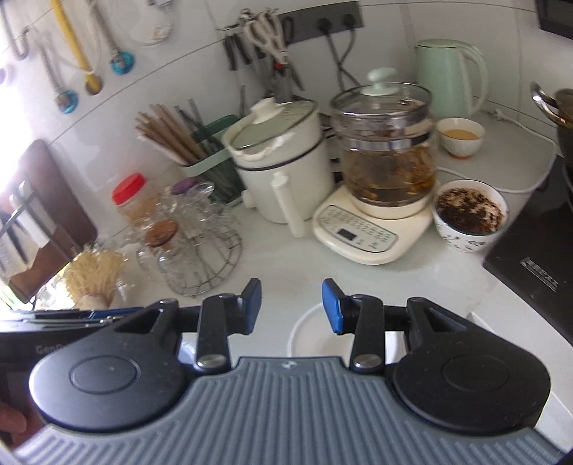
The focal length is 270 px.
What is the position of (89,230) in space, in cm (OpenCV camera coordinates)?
(-47.1, 2.1, 49.1)

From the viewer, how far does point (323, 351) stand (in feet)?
0.966

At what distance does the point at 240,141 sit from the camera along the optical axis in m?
0.407

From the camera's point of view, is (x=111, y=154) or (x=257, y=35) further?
(x=111, y=154)

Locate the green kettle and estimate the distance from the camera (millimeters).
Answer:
(448, 75), 463 millimeters

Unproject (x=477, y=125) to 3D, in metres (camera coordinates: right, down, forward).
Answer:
(0.414, -0.213, 0.452)

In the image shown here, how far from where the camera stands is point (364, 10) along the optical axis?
570mm

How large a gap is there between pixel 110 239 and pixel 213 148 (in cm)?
35.4

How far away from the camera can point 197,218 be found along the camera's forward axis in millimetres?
428

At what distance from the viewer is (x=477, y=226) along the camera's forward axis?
0.337m

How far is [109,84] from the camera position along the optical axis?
1.383 feet

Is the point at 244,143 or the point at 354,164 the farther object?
the point at 244,143

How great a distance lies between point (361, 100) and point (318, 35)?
0.405 metres

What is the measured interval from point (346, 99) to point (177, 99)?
0.391 metres

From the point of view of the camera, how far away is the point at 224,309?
0.093m

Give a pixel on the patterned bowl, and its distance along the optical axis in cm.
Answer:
(469, 218), 35.1 cm

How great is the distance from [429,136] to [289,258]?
28.3 cm

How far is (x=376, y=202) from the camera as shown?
371mm

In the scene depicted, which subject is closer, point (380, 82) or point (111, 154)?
point (380, 82)

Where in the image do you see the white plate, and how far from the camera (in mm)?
[308, 333], 288 mm
